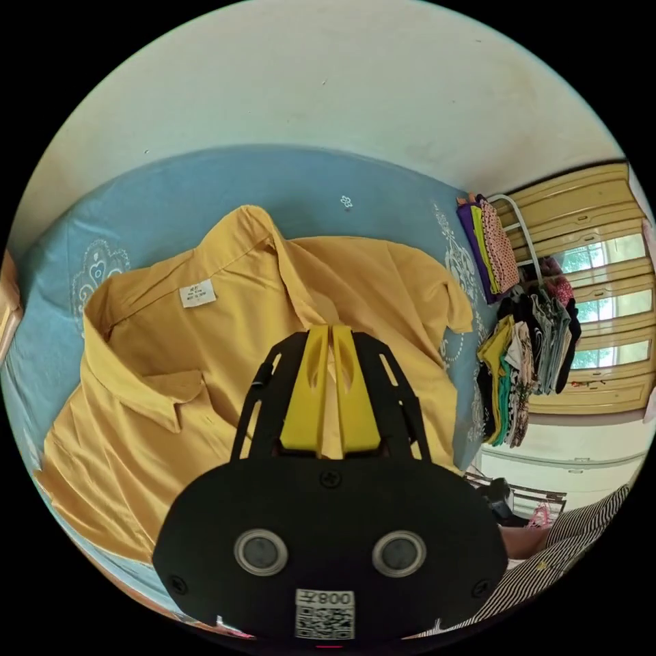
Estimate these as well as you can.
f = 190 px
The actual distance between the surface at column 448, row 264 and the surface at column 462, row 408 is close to 0.329 m.
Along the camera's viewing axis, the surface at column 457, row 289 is 0.258 m out.
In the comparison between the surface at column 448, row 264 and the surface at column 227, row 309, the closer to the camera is the surface at column 227, row 309.
